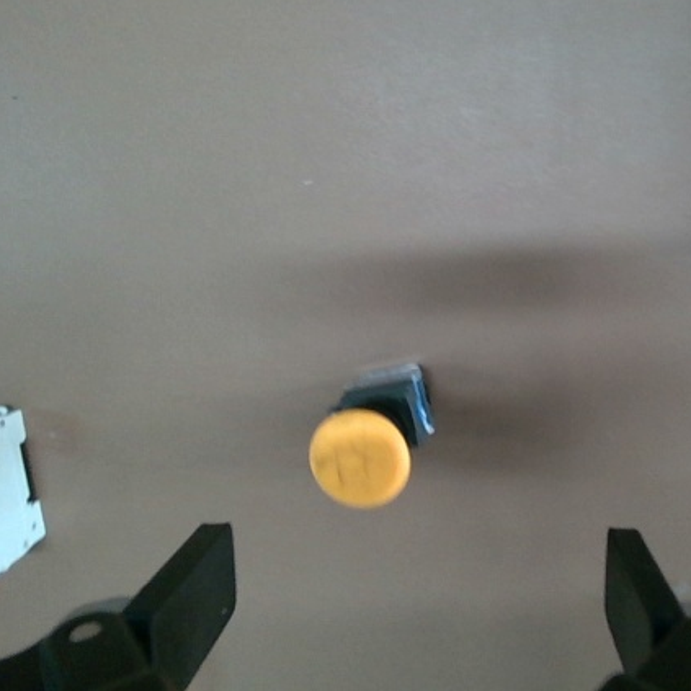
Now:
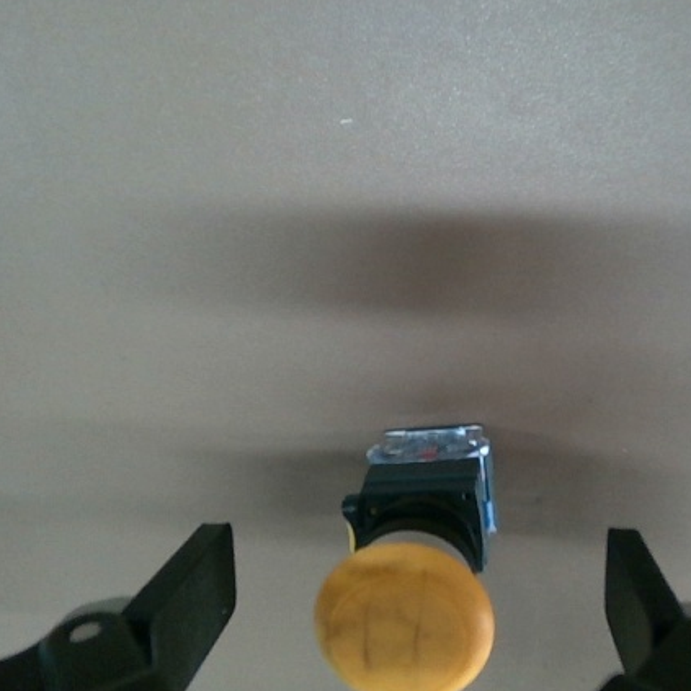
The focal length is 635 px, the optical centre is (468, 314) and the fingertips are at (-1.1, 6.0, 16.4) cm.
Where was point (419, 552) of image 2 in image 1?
[366, 417]
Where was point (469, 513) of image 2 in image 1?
[403, 409]
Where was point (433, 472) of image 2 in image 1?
[382, 388]
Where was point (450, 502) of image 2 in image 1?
[391, 403]
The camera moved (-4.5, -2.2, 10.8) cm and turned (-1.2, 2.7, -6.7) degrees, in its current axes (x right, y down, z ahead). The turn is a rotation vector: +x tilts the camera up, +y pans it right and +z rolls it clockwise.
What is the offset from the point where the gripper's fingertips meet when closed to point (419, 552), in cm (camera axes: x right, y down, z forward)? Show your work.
Same point in image 1: (366, 417)
Lens distortion: small
Corrected for the turn = (366, 417) rotated by (1.2, -2.7, 6.7) degrees = (325, 390)
Disparity in y = 390 - 552 = -162 px
Pixels from centre = 390 - 314 = 76 px
Depth = (focal length · move down - pixels from centre · move ahead) / disparity = (635 · (-2.2) - 76 · 10.8) / (-162) = (-1397 - 820.8) / (-162) = -2217.8 / (-162) = 13.7 cm
Right of the camera = (x - centre x) · depth / focal length = (419 - 468) · 13.7 / 635 = -1.1 cm
Down from the camera = (y - centre y) · depth / focal length = (552 - 314) · 13.7 / 635 = 5.1 cm
From the fingertips = (right, down, depth) - fingertips = (-1.1, 5.1, 13.7) - (-1.1, 6.0, 16.4) = (0.0, -0.9, -2.7) cm
Between the fingers? maybe
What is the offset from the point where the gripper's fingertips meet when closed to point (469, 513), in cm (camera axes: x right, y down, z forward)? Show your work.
Same point in image 1: (403, 409)
Lens distortion: small
Corrected for the turn = (403, 409) rotated by (1.2, -2.7, 6.7) degrees = (363, 386)
Disparity in y = 386 - 513 = -127 px
Pixels from centre = 386 - 314 = 72 px
Depth = (focal length · move down - pixels from centre · move ahead) / disparity = (635 · (-2.2) - 72 · 10.8) / (-127) = (-1397 - 777.6) / (-127) = -2174.6 / (-127) = 17.1 cm
Right of the camera = (x - centre x) · depth / focal length = (469 - 468) · 17.1 / 635 = 0.0 cm
Down from the camera = (y - centre y) · depth / focal length = (513 - 314) · 17.1 / 635 = 5.4 cm
From the fingertips = (right, down, depth) - fingertips = (0.0, 5.4, 17.1) - (-1.1, 6.0, 16.4) = (1.1, -0.6, 0.7) cm
Between the fingers? maybe
